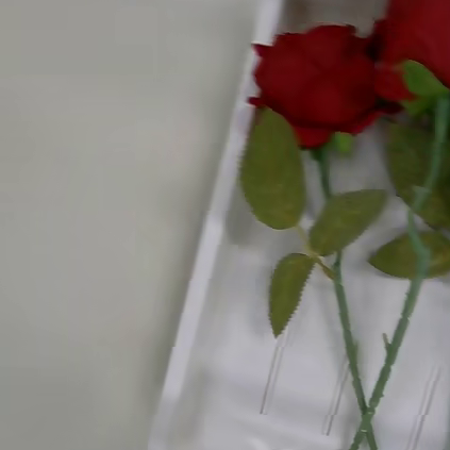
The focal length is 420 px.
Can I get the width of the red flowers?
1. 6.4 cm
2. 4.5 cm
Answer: 1
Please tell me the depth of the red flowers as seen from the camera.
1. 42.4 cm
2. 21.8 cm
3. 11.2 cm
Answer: 2
